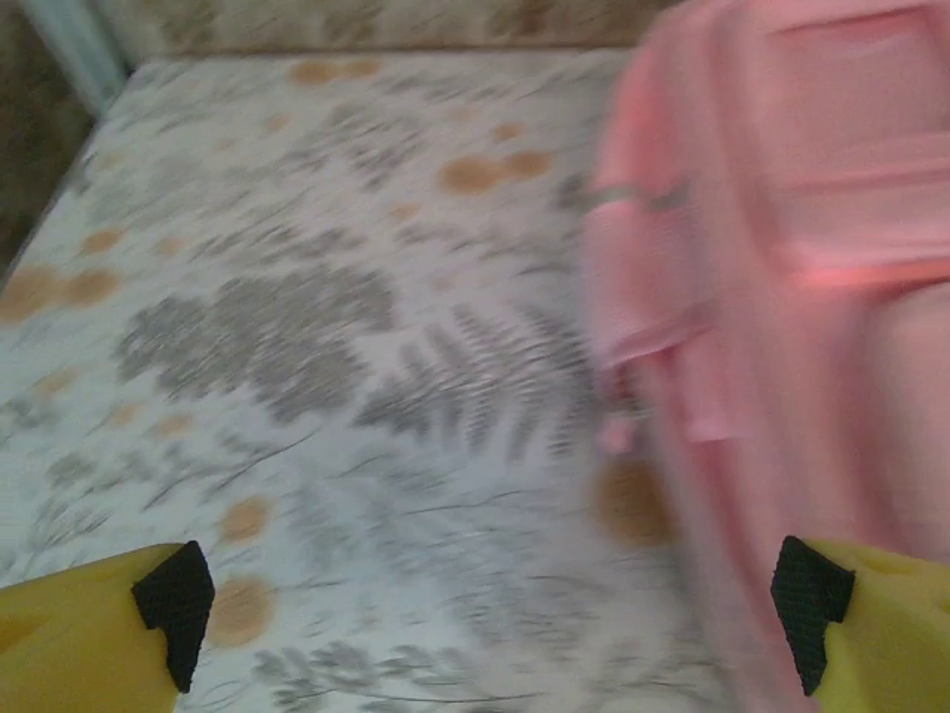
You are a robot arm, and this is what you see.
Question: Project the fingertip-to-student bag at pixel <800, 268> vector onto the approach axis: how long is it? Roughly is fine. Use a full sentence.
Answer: Along the gripper's pointing direction, the student bag at pixel <800, 268> lies ahead of the fingertips by 13 centimetres.

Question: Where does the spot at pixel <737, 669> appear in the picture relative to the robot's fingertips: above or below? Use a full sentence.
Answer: In the picture, the spot at pixel <737, 669> is below the robot's fingertips.

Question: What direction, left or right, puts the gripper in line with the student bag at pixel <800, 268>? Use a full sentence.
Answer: Compared with the jaws, the student bag at pixel <800, 268> is off to the right.

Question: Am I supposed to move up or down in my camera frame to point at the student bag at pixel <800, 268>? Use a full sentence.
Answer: To point straight at the student bag at pixel <800, 268>, the robot's hand shifts in its camera picture up.

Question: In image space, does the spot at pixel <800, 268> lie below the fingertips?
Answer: No.

